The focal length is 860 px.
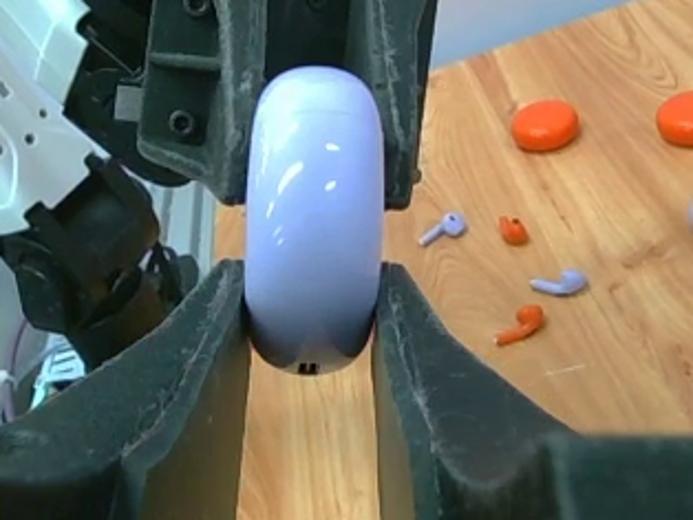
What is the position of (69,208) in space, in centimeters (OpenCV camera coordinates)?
(-15.6, -3.0, 48.3)

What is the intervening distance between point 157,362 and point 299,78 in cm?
5.1

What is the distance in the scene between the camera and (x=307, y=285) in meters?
0.120

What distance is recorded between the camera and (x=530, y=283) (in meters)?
0.526

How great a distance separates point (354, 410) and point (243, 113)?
0.366m

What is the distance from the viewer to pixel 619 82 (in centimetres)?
66.0

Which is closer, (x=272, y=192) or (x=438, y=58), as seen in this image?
(x=272, y=192)

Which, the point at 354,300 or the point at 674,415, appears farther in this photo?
the point at 674,415

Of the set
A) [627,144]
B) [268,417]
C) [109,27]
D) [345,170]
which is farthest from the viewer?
[627,144]

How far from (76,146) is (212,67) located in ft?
0.994

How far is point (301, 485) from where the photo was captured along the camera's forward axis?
0.471 m

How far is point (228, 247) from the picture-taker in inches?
26.30

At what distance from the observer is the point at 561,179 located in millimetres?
593

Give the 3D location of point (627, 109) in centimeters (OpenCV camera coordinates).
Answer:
(21.0, -11.3, 63.1)

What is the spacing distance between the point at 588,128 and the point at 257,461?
1.108 ft

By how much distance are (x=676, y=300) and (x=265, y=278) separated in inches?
16.07

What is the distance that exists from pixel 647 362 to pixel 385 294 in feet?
1.193

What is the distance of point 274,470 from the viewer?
1.593 ft

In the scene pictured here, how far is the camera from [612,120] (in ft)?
2.052

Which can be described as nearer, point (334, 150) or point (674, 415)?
point (334, 150)

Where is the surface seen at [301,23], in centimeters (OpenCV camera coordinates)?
(-1.2, -6.0, 21.3)

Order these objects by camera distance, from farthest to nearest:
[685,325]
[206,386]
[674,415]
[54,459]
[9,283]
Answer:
[9,283], [685,325], [674,415], [206,386], [54,459]

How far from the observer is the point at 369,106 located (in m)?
0.128
